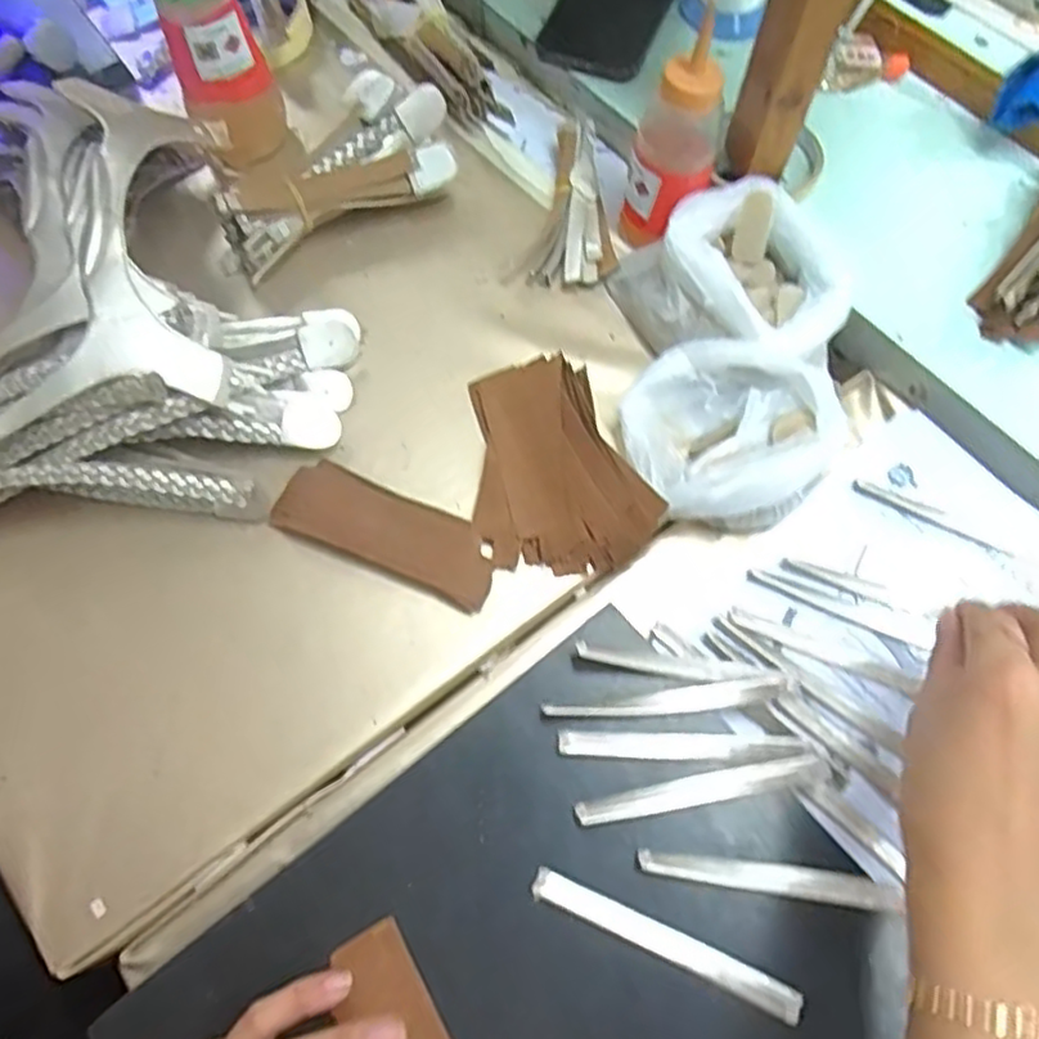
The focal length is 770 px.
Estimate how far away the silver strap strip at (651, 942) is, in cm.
33.8
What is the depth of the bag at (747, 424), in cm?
44.4
